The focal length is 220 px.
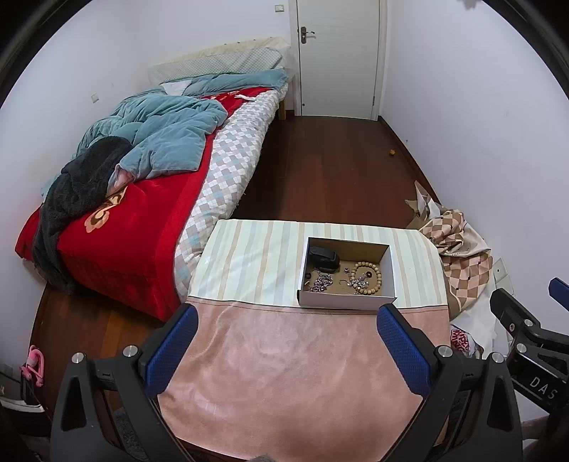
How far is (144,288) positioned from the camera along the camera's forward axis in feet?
1.673

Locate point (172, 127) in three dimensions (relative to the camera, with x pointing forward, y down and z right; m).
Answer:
(0.694, -0.452, -0.451)

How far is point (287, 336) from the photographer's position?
0.383 metres

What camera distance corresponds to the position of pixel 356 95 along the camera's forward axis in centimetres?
184.3

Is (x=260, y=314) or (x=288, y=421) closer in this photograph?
(x=288, y=421)

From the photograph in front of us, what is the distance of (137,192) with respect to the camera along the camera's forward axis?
0.598 meters

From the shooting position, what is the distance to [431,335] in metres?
0.351

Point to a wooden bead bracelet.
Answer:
[366, 281]

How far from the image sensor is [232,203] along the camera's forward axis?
2.132 ft

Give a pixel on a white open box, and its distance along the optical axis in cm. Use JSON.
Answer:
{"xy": [345, 302], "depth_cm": 38.0}

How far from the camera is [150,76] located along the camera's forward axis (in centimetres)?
154.0

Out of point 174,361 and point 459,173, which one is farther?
point 459,173

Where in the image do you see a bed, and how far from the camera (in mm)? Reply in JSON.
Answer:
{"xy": [142, 199], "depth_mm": 569}

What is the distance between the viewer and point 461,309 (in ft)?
1.950

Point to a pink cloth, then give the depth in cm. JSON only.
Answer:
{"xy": [285, 373], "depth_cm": 33.9}

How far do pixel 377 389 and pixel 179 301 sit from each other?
1.615 feet

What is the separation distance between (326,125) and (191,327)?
2228mm

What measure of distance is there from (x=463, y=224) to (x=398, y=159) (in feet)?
3.422

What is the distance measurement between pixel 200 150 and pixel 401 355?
795mm

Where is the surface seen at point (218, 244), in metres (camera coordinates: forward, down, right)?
(0.522, 0.008, -0.167)

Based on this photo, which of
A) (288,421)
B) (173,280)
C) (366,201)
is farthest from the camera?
(366,201)

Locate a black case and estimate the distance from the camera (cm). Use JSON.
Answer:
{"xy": [323, 258], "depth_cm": 44.0}

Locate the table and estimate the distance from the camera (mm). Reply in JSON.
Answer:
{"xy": [249, 263], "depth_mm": 484}
